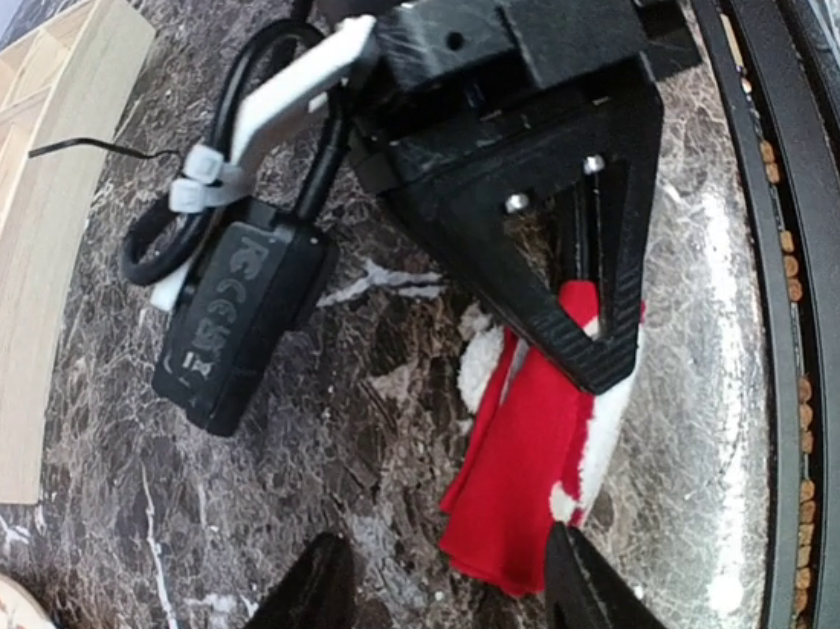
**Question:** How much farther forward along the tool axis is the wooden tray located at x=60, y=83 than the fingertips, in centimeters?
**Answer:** Approximately 19.2 cm

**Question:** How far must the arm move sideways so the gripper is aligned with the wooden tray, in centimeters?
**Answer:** Left by 21.5 cm

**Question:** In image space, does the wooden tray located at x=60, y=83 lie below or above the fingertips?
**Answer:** Above

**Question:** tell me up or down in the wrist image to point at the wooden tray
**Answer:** Up

